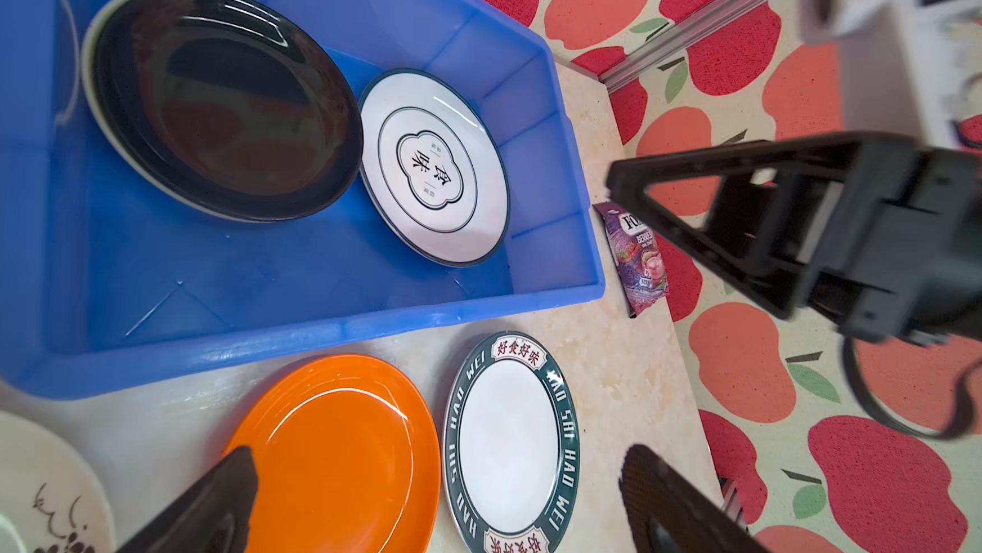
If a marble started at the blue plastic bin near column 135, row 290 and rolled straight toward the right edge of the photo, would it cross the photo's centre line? yes
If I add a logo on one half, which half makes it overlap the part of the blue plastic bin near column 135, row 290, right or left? left
